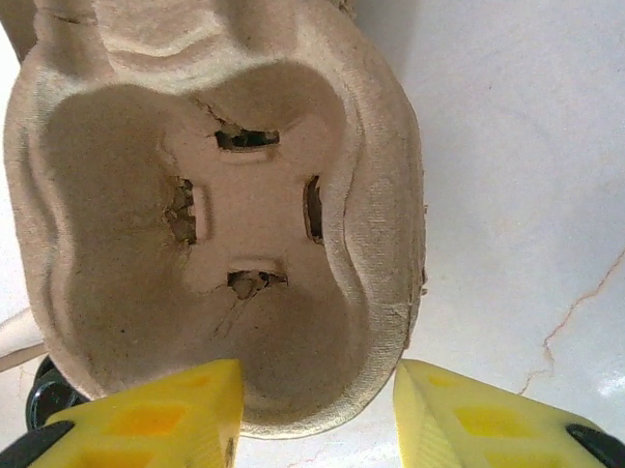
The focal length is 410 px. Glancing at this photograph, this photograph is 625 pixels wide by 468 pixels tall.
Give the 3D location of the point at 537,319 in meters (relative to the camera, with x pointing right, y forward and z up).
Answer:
(0.088, 0.157, -0.033)

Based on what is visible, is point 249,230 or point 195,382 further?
point 249,230

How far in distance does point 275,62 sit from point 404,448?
0.088 m

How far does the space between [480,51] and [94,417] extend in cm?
15.8

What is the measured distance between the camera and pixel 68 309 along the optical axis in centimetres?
11.0

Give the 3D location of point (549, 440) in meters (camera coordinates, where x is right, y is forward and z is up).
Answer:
(0.035, 0.060, -0.031)

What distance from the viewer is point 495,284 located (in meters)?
0.159

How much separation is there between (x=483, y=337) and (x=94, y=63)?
6.38 inches

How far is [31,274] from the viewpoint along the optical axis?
10.8cm

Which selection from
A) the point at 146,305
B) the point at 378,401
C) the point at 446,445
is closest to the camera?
the point at 446,445

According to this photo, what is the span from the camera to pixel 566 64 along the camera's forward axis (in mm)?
140

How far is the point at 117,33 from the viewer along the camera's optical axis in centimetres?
9.1

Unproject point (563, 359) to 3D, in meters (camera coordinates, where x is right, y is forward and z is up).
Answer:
(0.098, 0.157, -0.049)

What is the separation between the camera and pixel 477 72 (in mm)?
148

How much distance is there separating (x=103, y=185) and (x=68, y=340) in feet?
0.143

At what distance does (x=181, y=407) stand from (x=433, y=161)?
12.6 cm

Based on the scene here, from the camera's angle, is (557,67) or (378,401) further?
(378,401)

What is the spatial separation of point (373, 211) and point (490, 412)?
0.138 feet

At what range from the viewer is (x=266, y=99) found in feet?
0.338

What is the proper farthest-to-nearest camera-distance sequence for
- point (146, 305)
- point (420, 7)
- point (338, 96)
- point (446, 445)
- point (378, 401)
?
point (378, 401) > point (420, 7) > point (146, 305) > point (338, 96) > point (446, 445)

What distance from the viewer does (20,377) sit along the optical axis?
0.793 feet

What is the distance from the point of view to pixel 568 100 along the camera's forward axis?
142 mm

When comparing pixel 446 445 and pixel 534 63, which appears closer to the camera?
pixel 446 445
